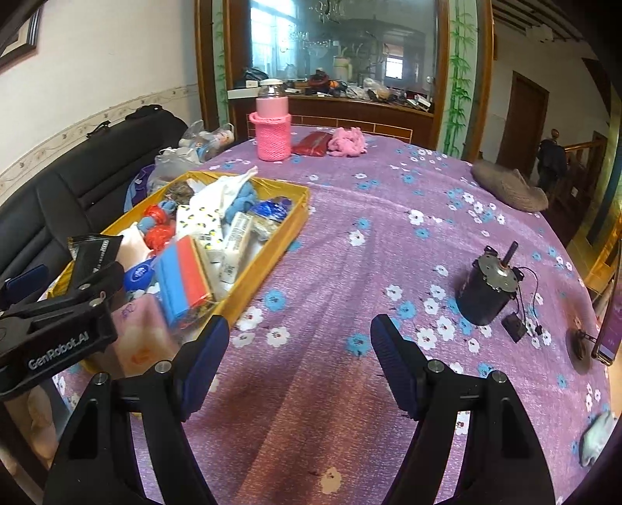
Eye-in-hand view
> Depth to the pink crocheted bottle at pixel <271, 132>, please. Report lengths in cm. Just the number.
45.4
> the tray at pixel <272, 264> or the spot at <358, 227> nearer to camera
tray at pixel <272, 264>
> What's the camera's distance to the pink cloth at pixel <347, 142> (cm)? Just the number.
52.3
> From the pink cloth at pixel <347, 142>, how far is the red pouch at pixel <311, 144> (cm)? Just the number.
8.7
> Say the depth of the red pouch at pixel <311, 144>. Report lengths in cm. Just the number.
53.8
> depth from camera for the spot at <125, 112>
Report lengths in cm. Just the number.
96.5
